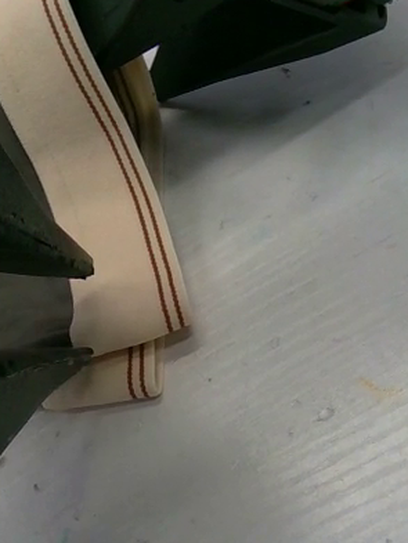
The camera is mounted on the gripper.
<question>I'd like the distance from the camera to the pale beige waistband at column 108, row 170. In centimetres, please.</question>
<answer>16.8 centimetres</answer>
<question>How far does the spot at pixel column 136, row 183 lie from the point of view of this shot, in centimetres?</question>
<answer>16.6 centimetres</answer>
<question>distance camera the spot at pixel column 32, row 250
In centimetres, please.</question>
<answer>10.1 centimetres</answer>
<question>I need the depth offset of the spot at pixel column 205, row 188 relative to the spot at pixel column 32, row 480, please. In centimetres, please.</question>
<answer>4.6 centimetres</answer>
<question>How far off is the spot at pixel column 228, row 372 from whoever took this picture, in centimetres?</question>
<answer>14.9 centimetres</answer>
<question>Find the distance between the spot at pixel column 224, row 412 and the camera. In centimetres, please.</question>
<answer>14.2 centimetres</answer>
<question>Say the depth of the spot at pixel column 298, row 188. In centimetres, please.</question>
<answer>18.0 centimetres</answer>
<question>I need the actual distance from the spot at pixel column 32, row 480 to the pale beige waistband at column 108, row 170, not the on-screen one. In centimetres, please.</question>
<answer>9.5 centimetres</answer>
